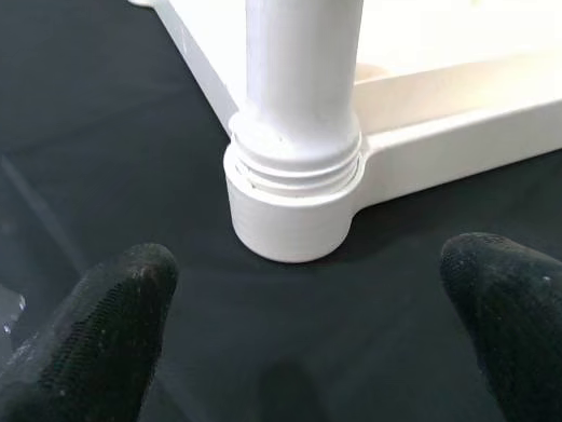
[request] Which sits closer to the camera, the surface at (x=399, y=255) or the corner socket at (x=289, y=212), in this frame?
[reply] The corner socket at (x=289, y=212) is closest.
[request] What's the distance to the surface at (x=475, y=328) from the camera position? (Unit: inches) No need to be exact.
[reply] 3 inches, roughly.
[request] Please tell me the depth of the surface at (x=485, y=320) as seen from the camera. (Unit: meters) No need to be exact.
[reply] Approximately 0.08 meters.
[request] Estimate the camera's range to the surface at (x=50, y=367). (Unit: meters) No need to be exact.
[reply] About 0.06 meters from the camera.
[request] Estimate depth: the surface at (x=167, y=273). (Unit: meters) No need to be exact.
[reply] Depth: 0.09 meters.
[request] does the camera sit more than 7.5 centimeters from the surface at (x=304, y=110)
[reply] yep
